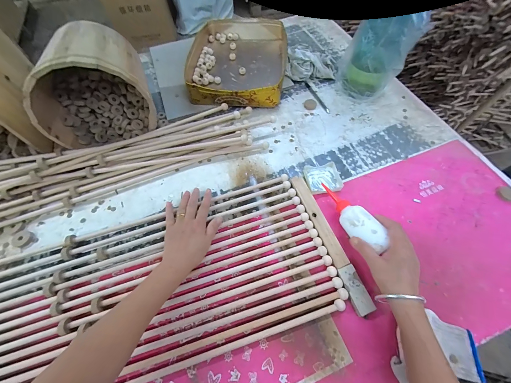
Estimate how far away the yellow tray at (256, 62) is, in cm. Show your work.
Edges: (185, 62), (286, 62)
Actual size ≈ 32.6 cm
Size in the image = 286 − 185 = 101 px
Focal length ≈ 220 px
Depth = focal length × actual size / size in the image = 220 × 32.6 / 101 = 71.0 cm
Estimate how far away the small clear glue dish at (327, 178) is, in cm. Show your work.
Edges: (305, 181), (339, 175)
Actual size ≈ 8.3 cm
Size in the image = √((339 − 305)² + (181 − 175)²) = 35 px
Depth = focal length × actual size / size in the image = 220 × 8.3 / 35 = 52.2 cm
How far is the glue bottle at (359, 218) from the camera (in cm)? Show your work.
Edges: (321, 185), (389, 241)
Actual size ≈ 17.8 cm
Size in the image = √((389 − 321)² + (241 − 185)²) = 88 px
Depth = focal length × actual size / size in the image = 220 × 17.8 / 88 = 44.5 cm
